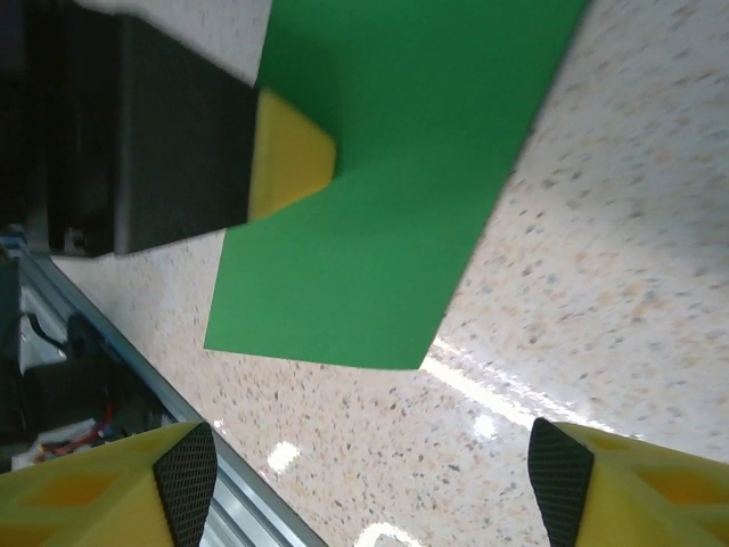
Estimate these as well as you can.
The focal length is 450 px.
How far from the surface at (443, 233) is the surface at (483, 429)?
Estimated: 0.09 meters.

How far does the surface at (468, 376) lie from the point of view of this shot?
Roughly 0.20 meters.

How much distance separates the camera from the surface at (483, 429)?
It's about 0.19 meters away.

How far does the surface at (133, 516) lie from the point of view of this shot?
0.06 meters or so.

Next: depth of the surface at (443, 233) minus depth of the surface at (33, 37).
Looks like 0.08 meters.

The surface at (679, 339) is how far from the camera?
About 0.15 meters.

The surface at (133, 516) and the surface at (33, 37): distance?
I'd say 0.10 meters.

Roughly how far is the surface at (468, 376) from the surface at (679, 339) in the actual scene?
They're about 0.08 meters apart.

